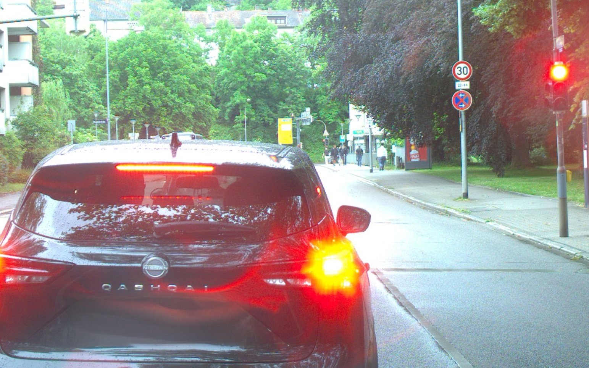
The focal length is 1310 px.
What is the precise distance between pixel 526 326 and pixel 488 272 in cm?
565

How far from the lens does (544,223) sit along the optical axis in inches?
1073

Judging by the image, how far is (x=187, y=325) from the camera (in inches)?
202

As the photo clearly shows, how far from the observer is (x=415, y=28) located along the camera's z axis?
5571 cm

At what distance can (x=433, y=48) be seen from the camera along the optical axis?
50383 millimetres

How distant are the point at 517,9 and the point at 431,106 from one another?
25.1m

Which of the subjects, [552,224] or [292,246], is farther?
[552,224]

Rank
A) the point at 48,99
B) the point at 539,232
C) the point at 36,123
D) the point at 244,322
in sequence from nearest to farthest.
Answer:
the point at 244,322, the point at 539,232, the point at 36,123, the point at 48,99

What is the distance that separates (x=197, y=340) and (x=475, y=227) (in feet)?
73.1

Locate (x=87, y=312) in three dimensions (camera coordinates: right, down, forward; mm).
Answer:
(-810, 499, 5121)

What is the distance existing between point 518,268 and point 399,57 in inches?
1519

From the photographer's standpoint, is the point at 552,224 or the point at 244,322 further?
the point at 552,224

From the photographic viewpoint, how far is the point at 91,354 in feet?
17.0

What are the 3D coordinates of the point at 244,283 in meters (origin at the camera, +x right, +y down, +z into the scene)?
(-0.19, 0.38, 5.09)

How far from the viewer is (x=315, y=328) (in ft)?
17.0

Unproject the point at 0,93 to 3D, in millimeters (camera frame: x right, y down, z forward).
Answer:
(-12324, -3777, 54729)

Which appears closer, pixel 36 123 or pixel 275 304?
pixel 275 304

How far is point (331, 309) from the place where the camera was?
5.14 m

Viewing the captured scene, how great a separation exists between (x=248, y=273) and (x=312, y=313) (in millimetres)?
299

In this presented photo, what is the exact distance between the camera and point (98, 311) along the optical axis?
502 centimetres

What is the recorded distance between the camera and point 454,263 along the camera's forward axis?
62.3ft

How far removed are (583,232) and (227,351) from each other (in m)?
20.2

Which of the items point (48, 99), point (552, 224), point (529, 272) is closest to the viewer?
point (529, 272)
